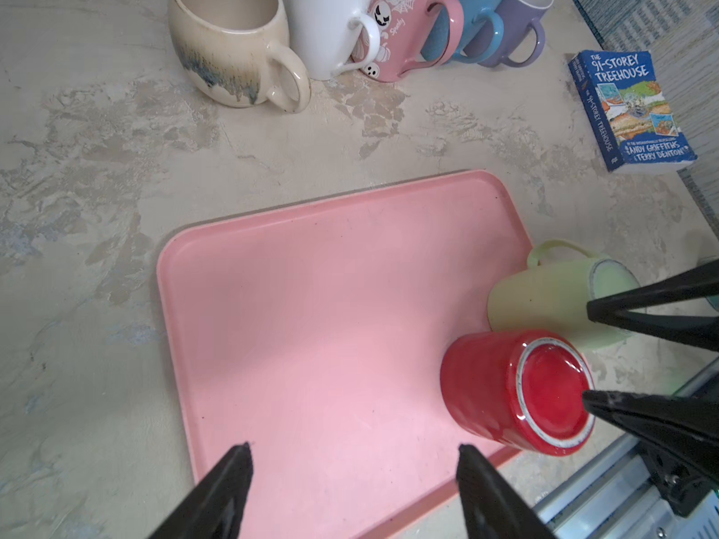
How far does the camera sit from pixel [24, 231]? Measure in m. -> Somewhere near 0.233 meters.
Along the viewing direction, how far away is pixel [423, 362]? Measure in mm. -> The depth is 293 millimeters.
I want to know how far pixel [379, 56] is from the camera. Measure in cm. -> 34.0 centimeters.
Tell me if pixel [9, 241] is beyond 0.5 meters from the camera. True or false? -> False.
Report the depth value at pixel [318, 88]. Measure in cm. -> It's about 34.8 centimeters away.
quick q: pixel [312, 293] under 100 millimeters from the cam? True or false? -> False.
